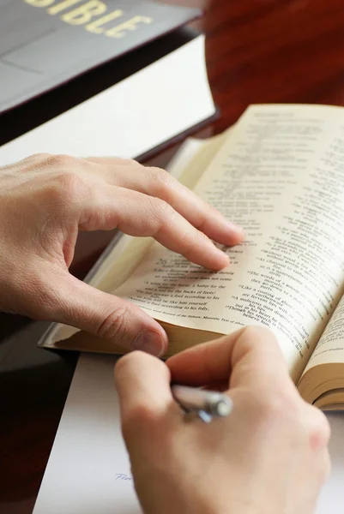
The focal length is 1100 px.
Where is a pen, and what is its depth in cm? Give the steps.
Position in the image: (202, 402)
Opposite edges: (172, 393), (231, 410)
Apparent size = sqrt((231 - 172)^2 + (410 - 393)^2) = 61 px
Physical size ≈ 3.2 cm
Distance = focal length * physical size / apparent size = 1100 * 3.2 / 61 = 57.7 cm
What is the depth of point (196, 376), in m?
0.65
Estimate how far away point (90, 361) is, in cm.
79.4
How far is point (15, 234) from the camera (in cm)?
77.1
